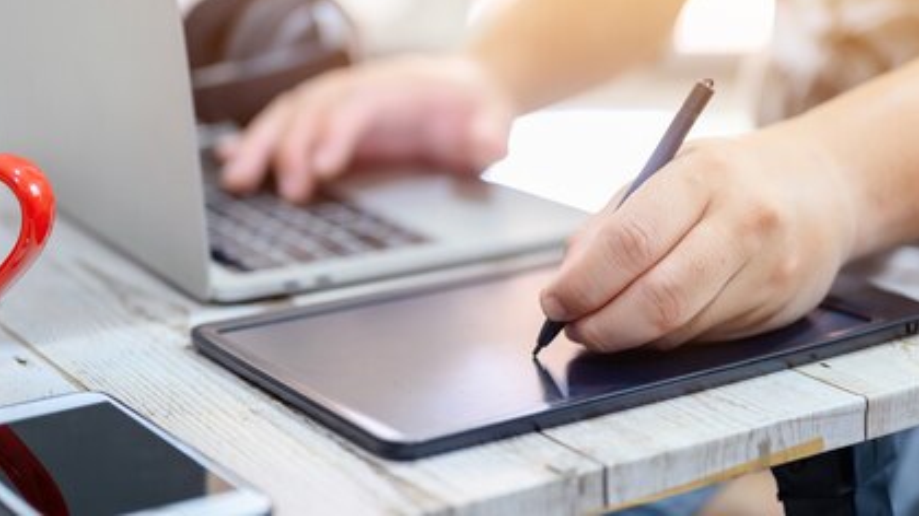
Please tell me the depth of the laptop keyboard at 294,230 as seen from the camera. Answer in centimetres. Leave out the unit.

107.7

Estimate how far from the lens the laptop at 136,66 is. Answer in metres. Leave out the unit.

0.984

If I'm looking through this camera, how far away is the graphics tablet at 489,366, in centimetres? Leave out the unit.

88.1

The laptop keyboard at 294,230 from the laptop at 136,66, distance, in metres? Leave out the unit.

0.128

